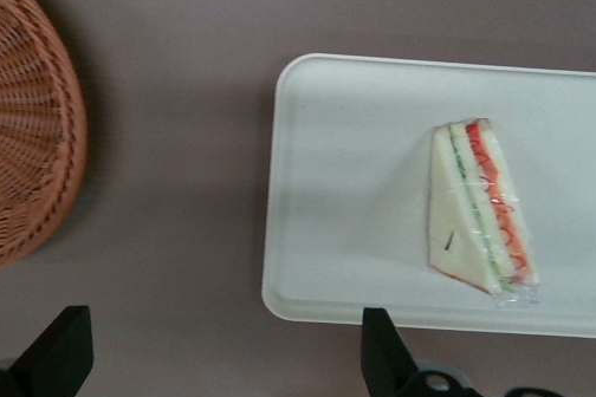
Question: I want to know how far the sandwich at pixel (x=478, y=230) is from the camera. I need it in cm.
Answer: 35.5

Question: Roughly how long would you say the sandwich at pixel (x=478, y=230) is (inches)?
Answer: 5.7

